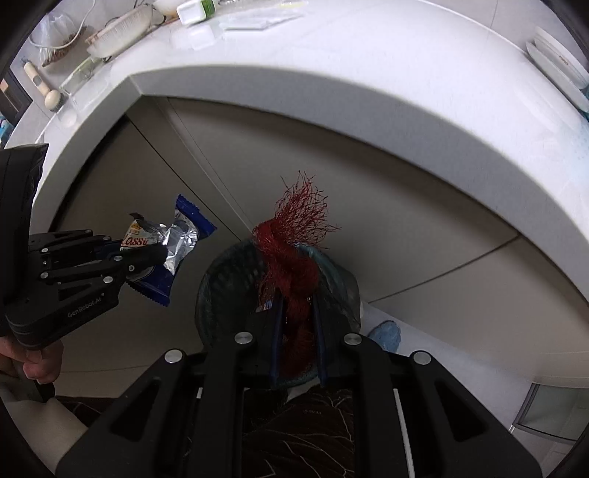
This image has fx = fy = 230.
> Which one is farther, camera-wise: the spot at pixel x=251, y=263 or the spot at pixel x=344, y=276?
The spot at pixel x=251, y=263 is the more distant one.
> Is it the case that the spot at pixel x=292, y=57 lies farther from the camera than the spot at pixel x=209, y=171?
no
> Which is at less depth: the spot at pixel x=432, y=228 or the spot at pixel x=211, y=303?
Looks like the spot at pixel x=432, y=228.
